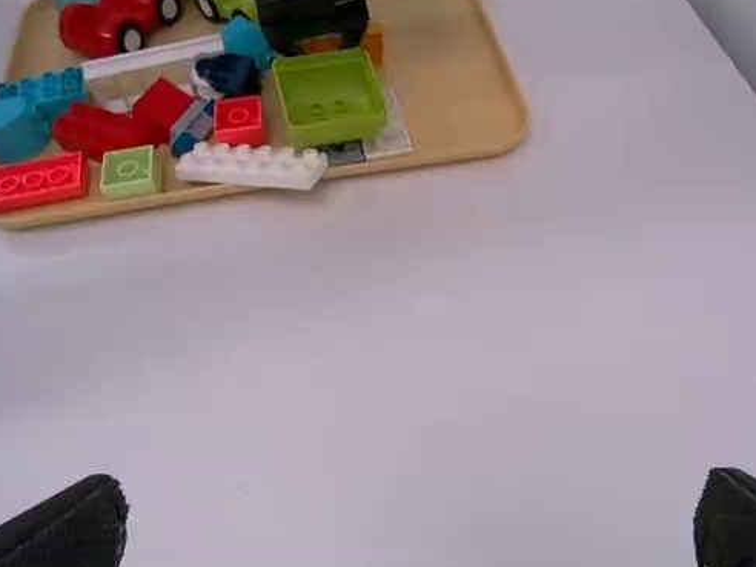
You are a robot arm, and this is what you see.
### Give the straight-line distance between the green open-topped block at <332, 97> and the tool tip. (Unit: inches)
Looks like 14.0 in.

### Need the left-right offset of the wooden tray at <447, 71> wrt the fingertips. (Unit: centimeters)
It comes to 2.6 cm right.

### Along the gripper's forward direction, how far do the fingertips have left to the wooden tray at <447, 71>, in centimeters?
Roughly 42.2 cm.

